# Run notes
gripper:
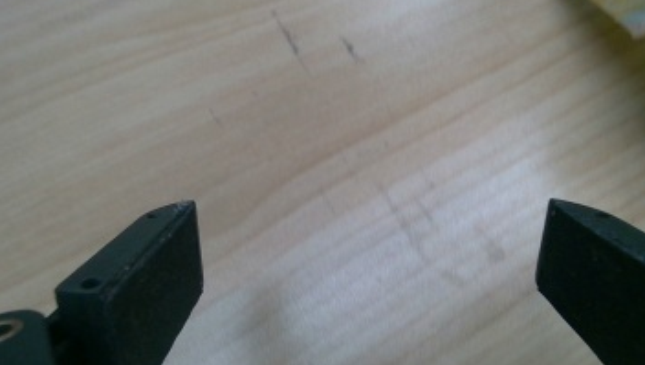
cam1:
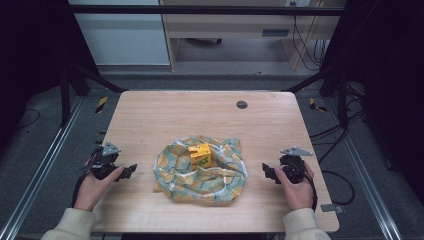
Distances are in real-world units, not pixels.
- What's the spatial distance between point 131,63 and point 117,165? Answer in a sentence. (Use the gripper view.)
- The 3D distance between point 131,63 and point 117,165 comes to 5.3 centimetres.
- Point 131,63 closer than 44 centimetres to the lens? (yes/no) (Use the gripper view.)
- Yes.
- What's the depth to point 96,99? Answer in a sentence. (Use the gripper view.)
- The depth of point 96,99 is 17.3 centimetres.
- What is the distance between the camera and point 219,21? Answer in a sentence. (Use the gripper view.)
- The photo places point 219,21 at a depth of 18.7 centimetres.
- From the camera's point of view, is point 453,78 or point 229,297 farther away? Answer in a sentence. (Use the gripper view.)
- Of point 229,297 and point 453,78, the camera is farther from point 453,78.
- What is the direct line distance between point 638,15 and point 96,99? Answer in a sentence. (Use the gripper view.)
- In the real scene, point 638,15 and point 96,99 are separated by 21.6 centimetres, point to point.
